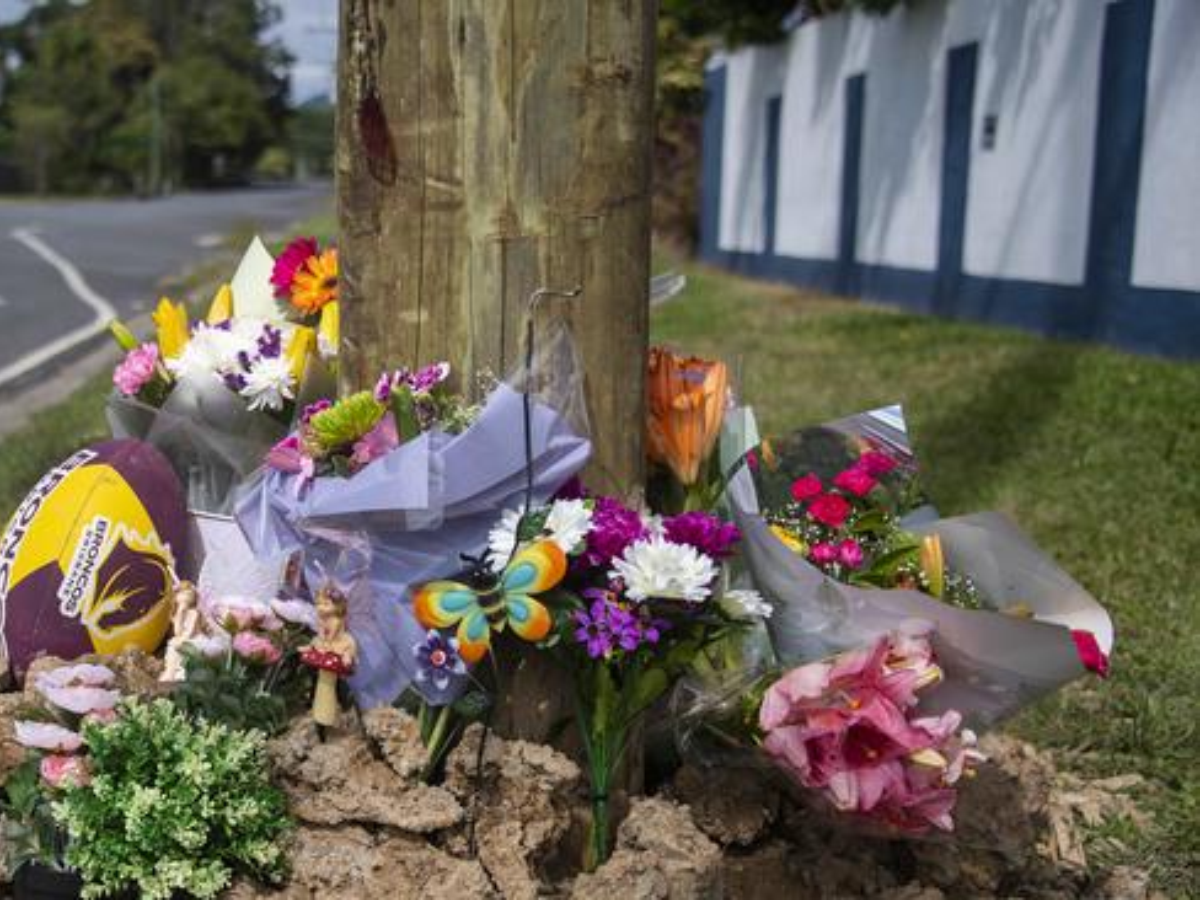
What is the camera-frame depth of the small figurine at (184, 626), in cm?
290.0
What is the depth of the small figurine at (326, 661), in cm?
261.7
